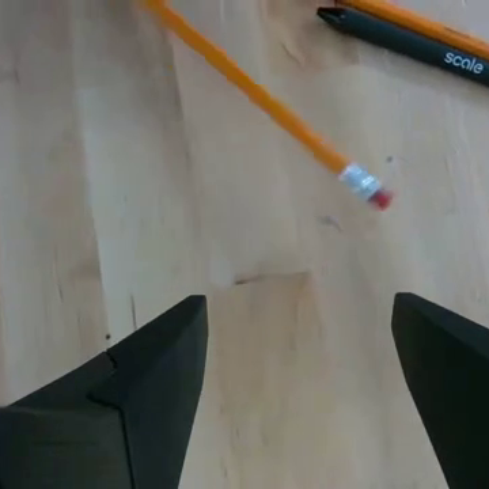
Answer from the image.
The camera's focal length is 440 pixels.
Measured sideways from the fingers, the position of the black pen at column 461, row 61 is 7.9 cm right.
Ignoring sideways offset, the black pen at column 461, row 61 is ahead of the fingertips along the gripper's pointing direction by 12.4 cm.
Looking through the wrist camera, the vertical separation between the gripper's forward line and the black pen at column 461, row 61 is 6.3 cm up.
